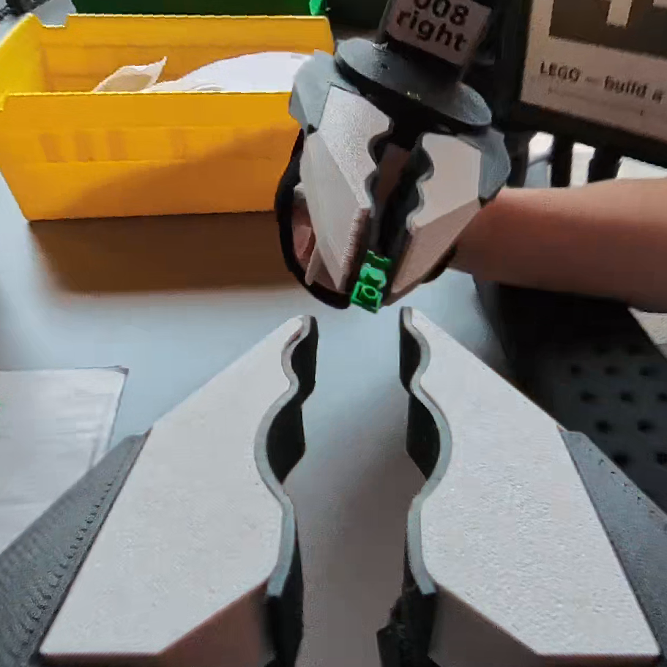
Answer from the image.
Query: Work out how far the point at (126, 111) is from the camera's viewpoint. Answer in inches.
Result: 17.5 in
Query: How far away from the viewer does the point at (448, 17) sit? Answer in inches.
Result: 10.3 in
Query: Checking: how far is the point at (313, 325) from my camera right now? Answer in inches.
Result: 5.3 in
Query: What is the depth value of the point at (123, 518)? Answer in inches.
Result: 3.2 in
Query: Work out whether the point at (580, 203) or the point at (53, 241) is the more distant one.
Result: the point at (53, 241)
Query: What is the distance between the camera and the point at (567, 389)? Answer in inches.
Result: 12.9 in
